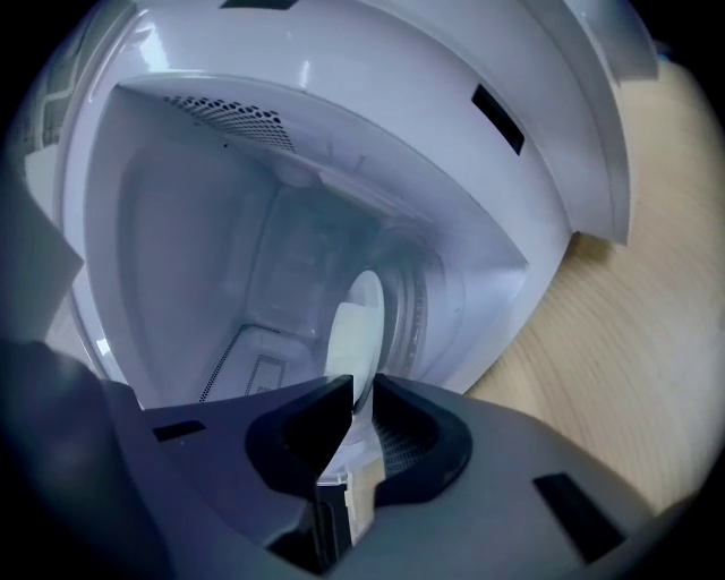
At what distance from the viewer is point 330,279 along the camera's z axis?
0.316 m

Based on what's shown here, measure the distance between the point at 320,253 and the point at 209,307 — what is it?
199mm

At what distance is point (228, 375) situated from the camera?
0.216m

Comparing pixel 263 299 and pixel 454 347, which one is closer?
pixel 454 347

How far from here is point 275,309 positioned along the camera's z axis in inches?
12.67

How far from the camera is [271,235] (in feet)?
0.866

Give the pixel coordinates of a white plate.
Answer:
(360, 327)

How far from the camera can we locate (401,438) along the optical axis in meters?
0.072

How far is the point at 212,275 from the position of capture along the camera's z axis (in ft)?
0.621

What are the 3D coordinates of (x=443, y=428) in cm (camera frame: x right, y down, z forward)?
(2.9, 4.9, 4.8)

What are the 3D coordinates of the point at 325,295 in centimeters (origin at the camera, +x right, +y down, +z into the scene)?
(-7.4, 0.8, 32.7)

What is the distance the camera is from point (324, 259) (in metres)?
0.302

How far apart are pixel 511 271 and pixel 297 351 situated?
365 mm

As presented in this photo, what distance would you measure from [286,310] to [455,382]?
32.6 centimetres

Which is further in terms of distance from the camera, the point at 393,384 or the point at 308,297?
the point at 308,297

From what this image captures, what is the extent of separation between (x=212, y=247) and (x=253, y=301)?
0.152 metres

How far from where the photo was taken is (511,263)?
0.196ft

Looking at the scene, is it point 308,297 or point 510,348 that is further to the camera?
point 308,297
